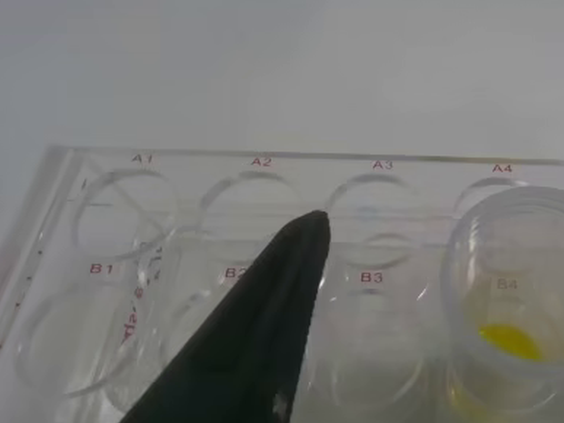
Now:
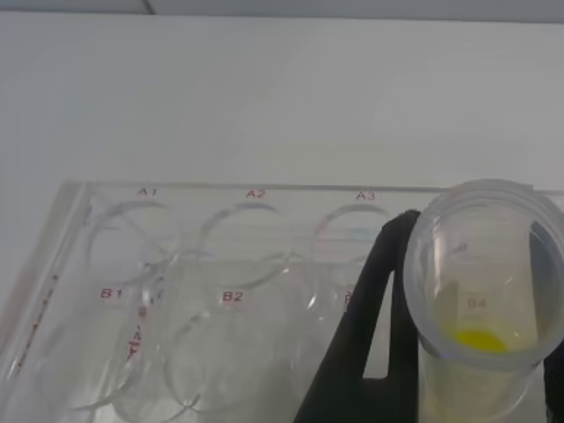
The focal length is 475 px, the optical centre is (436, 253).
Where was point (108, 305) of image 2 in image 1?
[98, 282]
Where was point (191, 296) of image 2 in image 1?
[190, 273]
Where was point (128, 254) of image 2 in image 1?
[121, 227]
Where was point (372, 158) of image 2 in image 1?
[388, 124]
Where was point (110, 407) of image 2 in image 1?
[101, 395]
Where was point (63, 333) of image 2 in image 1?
[49, 313]
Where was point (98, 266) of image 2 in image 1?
[87, 239]
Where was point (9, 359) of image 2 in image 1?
out of view
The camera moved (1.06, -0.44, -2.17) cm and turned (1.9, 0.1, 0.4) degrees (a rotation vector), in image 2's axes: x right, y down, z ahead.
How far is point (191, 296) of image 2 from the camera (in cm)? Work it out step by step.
Same point in image 1: (190, 273)
Lens distortion: small
Without the rotation = (190, 273) rotated by (-1.9, -0.1, -0.4) degrees = (189, 291)
Disparity in y = 291 − 296 = -5 px, too small to triangulate
Depth by eye ≈ 21.9 cm
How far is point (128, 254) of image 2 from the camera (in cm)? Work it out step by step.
Same point in image 1: (121, 227)
Lens distortion: small
Without the rotation = (121, 227) rotated by (-1.9, -0.1, -0.4) degrees = (120, 245)
Disparity in y = 245 − 254 = -9 px, too small to triangulate
Depth by eye ≈ 23.2 cm
